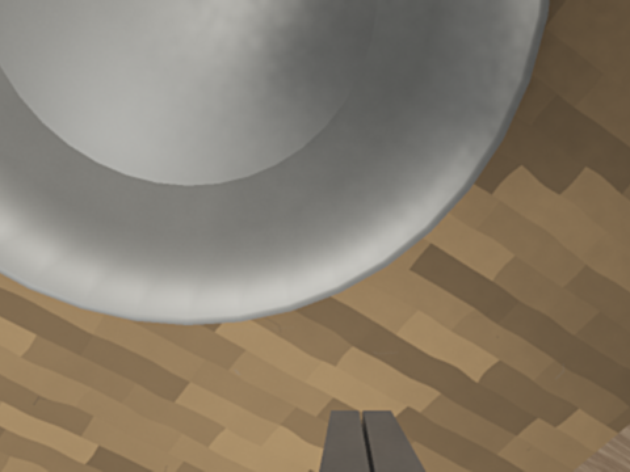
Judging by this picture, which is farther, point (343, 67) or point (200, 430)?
point (200, 430)

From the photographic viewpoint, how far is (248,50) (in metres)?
0.20

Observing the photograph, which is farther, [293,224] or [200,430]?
[200,430]

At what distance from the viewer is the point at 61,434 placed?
0.28m

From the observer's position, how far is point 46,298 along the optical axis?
0.808 feet

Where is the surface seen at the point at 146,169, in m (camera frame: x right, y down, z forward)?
(-0.058, -0.023, 0.220)

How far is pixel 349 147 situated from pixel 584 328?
12.6cm

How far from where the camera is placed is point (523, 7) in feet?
0.61

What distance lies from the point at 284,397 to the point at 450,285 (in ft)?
0.28

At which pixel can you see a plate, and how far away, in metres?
(192, 138), 0.216 metres

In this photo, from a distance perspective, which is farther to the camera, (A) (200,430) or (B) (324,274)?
(A) (200,430)

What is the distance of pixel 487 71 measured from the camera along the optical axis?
196mm

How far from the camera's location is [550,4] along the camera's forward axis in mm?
206

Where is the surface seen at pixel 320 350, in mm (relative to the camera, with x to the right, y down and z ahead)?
(2, 47, 263)

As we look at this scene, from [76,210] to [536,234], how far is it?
0.17m

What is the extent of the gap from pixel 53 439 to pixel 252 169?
156mm

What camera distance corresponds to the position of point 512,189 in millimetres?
234

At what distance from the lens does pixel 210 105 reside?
0.693 ft
